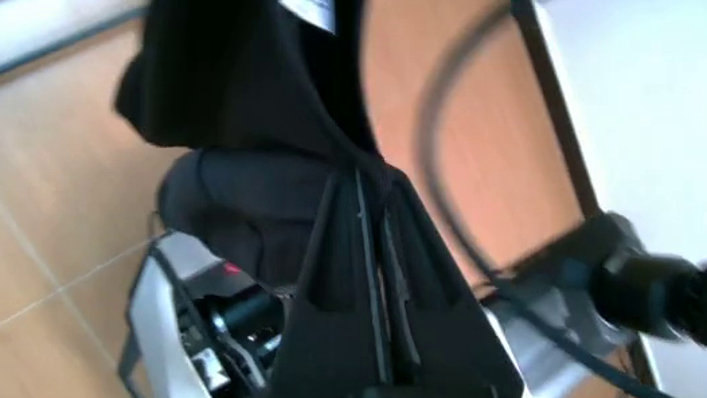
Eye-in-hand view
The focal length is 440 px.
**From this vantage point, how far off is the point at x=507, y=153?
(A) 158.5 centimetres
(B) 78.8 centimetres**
(A) 158.5 centimetres

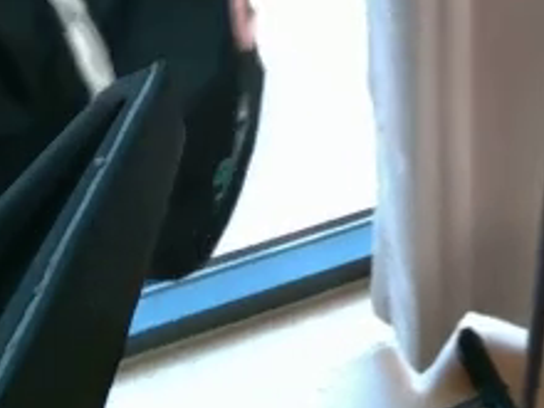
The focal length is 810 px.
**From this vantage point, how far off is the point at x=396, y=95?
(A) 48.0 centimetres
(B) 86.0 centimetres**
(B) 86.0 centimetres

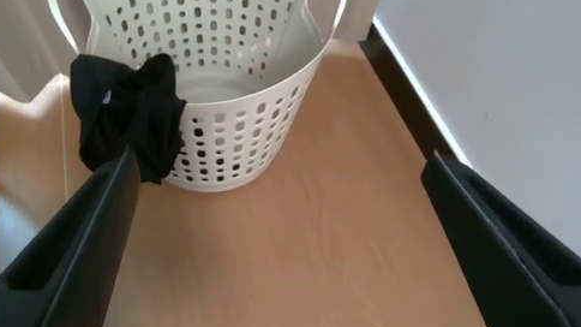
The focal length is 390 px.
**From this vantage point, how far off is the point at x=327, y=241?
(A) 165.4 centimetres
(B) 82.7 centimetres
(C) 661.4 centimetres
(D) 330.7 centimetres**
(B) 82.7 centimetres

